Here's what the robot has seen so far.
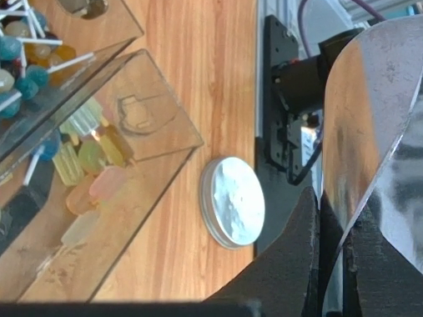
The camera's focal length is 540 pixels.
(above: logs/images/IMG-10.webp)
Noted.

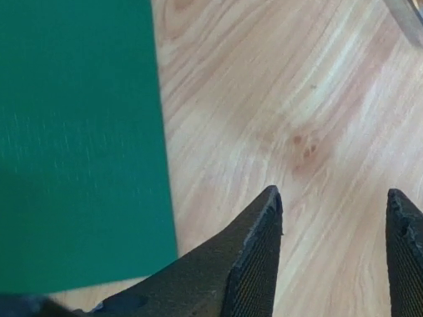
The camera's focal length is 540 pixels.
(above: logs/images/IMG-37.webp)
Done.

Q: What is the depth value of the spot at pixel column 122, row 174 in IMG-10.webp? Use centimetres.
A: 41.2 centimetres
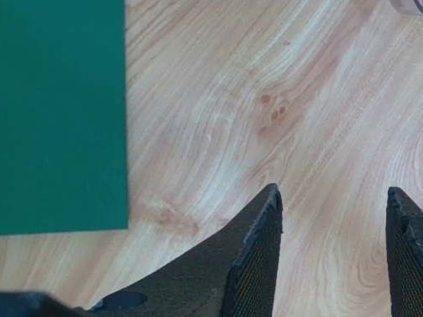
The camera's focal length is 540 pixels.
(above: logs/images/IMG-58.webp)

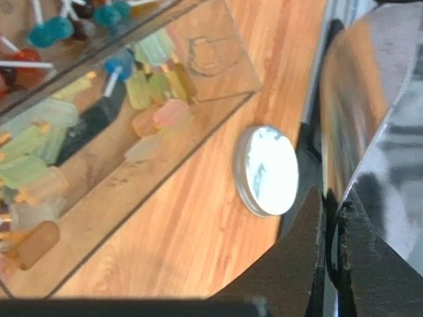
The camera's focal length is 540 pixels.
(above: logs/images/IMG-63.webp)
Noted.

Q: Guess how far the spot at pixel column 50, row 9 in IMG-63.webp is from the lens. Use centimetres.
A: 35.9 centimetres
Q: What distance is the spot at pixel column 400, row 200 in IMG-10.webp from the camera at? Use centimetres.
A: 14.5 centimetres
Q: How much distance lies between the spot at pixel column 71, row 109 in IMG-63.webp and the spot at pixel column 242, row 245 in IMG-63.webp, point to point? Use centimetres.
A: 19.8 centimetres
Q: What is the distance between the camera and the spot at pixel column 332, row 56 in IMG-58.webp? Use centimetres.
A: 30.4 centimetres
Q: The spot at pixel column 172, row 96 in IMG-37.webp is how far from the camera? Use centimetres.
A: 32.8 centimetres
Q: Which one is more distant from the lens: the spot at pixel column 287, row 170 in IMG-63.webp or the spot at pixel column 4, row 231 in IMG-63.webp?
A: the spot at pixel column 287, row 170 in IMG-63.webp
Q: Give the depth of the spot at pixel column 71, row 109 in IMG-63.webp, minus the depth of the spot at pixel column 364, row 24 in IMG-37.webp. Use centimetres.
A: 5.2 centimetres
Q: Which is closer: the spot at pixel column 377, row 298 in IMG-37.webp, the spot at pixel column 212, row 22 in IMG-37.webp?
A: the spot at pixel column 212, row 22 in IMG-37.webp
